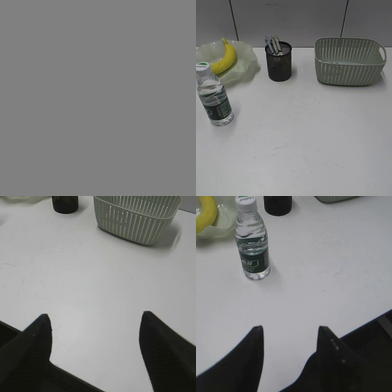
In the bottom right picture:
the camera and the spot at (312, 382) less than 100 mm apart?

no

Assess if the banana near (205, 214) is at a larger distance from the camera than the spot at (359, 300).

yes

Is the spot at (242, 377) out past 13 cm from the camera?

no

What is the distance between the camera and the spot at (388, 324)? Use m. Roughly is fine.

Its depth is about 0.41 m.

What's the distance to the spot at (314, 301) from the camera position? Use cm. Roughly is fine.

About 41 cm from the camera.

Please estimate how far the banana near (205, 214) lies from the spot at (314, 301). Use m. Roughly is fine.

The distance is about 0.34 m.

